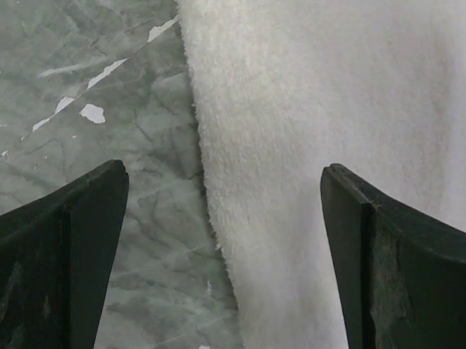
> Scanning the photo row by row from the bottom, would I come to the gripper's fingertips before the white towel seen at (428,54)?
yes
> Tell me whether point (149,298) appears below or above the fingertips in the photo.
below
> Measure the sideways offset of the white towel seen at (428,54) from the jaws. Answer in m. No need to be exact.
0.09 meters right
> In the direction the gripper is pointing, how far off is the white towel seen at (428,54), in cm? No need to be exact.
7 centimeters
